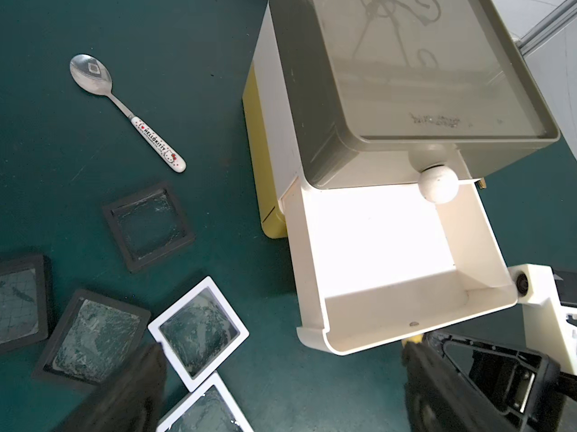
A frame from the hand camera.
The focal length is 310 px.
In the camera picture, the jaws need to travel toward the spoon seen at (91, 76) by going up.
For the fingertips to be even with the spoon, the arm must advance 305 mm.
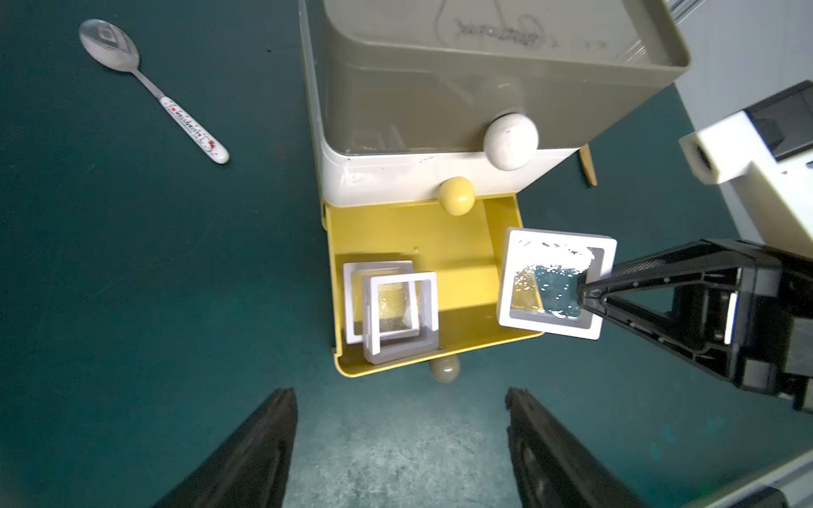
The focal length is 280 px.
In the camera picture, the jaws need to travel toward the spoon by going up.
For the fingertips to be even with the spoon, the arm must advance 262 mm.
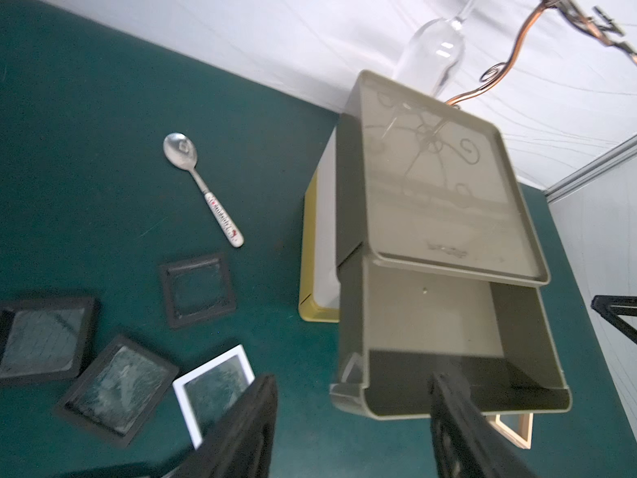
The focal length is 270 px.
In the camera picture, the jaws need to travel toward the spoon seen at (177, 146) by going up.
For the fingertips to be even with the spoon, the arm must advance 323 mm.
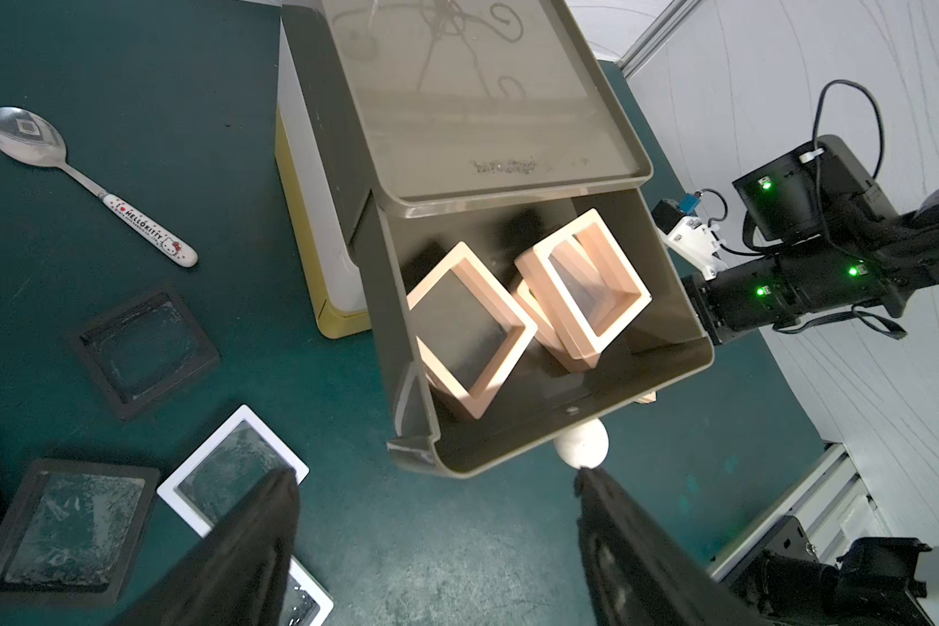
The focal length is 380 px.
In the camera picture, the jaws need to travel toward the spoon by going up.
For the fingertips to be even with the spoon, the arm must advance 240 mm.
